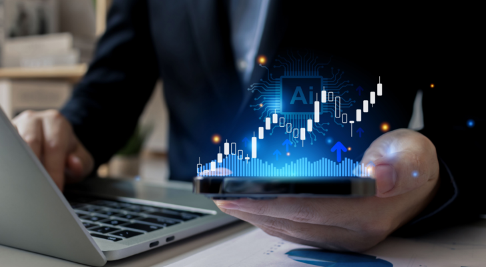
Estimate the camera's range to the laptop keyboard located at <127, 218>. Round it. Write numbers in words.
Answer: Fifty-two centimetres.
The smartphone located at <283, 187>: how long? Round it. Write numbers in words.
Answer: Thirteen centimetres.
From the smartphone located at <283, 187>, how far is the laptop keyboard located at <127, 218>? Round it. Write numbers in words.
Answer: Twenty-two centimetres.
